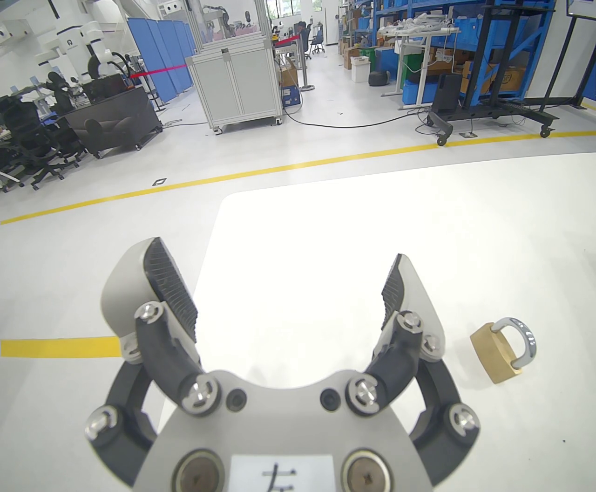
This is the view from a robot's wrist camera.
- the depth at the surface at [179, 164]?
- 2.24 m
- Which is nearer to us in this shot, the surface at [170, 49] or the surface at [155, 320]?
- the surface at [155, 320]
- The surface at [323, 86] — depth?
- 3.49 m
